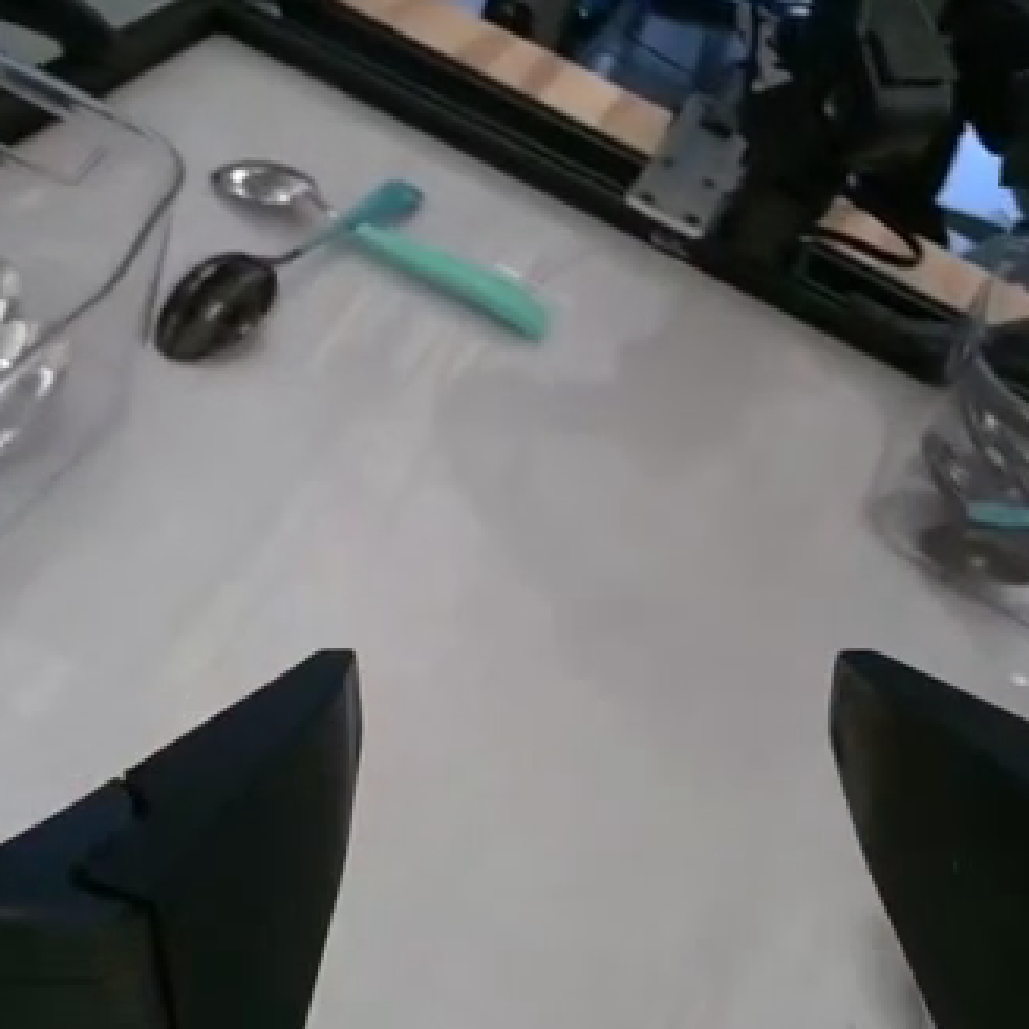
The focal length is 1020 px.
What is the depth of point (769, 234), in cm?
61.4
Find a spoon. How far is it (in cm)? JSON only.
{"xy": [265, 184], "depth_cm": 55.3}
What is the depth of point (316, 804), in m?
0.09
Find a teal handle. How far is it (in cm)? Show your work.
Position in the image: (470, 284)
Edge pixels: (366, 227), (544, 321)
Span in pixels = √((544 - 366)² + (321 - 227)²) = 201 px
True span ≈ 11.1 cm
Distance from the camera = focal length · true span / span in pixels = 1020 · 11.1 / 201 = 56.3 cm
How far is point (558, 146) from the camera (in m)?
0.66
